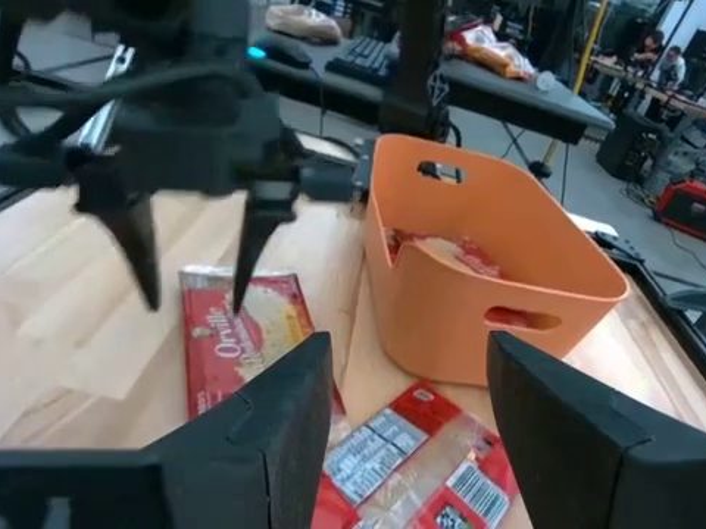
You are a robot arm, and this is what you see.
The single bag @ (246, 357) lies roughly 277 millimetres from the fingertips.
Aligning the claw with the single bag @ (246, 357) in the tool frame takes 105 millimetres to the left and 136 millimetres down.
